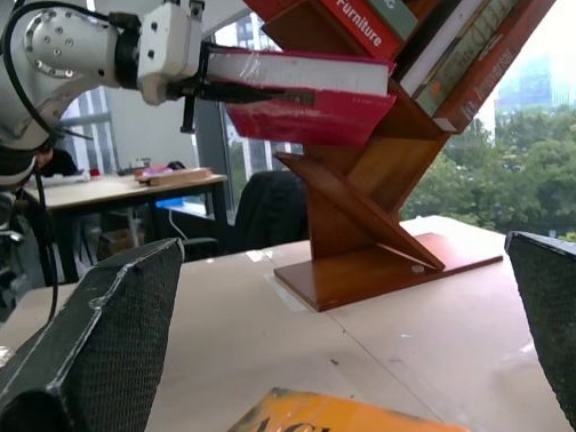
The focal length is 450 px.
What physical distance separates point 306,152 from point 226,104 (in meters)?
0.15

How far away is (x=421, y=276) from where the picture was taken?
553 millimetres

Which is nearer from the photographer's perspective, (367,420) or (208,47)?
(367,420)

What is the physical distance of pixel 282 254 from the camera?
751 millimetres

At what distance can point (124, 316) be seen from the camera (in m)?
0.07

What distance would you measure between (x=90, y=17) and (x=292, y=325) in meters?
0.35

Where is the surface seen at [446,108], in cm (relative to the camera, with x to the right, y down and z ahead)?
(18.3, -12.5, 51.3)

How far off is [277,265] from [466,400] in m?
0.40

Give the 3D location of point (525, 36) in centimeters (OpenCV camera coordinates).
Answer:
(28.3, -21.5, 52.0)

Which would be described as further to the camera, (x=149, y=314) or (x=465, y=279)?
(x=465, y=279)

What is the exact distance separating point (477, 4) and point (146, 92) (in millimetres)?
405

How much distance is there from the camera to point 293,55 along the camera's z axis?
365 millimetres

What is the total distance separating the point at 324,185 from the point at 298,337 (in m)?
0.19

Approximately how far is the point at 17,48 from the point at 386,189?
1.357 feet

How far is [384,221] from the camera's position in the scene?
0.55 m

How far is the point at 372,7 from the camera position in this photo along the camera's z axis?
0.46m

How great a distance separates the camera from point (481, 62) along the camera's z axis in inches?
20.28

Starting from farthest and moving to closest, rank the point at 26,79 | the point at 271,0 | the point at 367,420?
the point at 271,0, the point at 26,79, the point at 367,420

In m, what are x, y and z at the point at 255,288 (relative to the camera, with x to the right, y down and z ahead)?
(-0.043, 0.098, 0.618)

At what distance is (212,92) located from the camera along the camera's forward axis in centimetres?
36.4

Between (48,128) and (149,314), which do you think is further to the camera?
(48,128)

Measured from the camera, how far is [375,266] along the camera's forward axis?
608 mm

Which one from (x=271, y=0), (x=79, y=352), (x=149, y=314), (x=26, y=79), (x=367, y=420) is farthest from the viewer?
(x=271, y=0)
